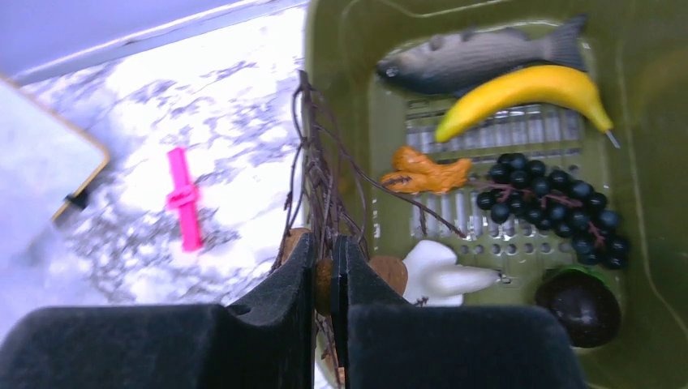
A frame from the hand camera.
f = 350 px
<question>What depth does the camera see point (x=195, y=108) at?</question>
<answer>Approx. 539 mm</answer>
<question>What's the z-distance of point (x=209, y=203) from the camera?</question>
<answer>Approx. 508 mm</answer>
<question>Where along the depth axis is point (x=235, y=185), counting from the camera?</question>
<answer>Approx. 498 mm</answer>
